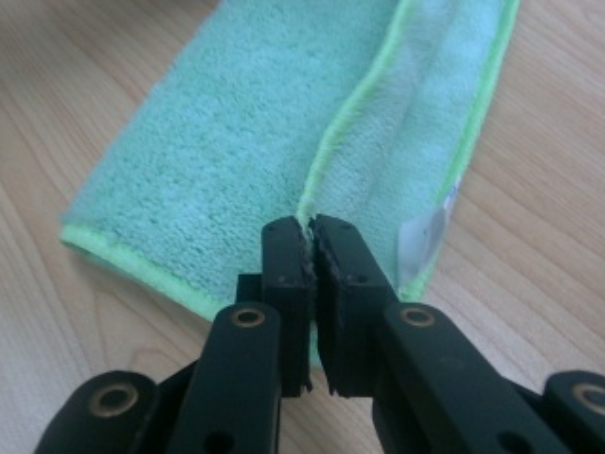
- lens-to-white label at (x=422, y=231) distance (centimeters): 13.6
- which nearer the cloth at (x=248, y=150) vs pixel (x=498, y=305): pixel (x=498, y=305)
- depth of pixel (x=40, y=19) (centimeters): 20.6
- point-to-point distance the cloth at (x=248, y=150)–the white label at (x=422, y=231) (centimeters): 7.0
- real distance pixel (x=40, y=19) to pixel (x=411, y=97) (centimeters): 19.5
